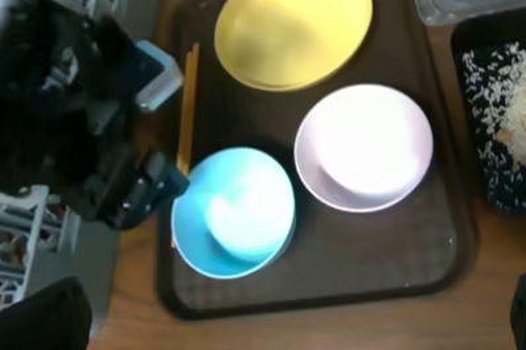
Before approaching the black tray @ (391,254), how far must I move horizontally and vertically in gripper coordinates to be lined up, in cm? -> Right by 8.6 cm; down by 16.5 cm.
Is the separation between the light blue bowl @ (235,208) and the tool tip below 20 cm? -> No.
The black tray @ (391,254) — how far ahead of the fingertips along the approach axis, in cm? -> 23.6 cm.
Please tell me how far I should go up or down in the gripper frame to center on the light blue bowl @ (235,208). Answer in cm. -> Down by 15.9 cm.
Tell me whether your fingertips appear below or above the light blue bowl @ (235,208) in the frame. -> Below.
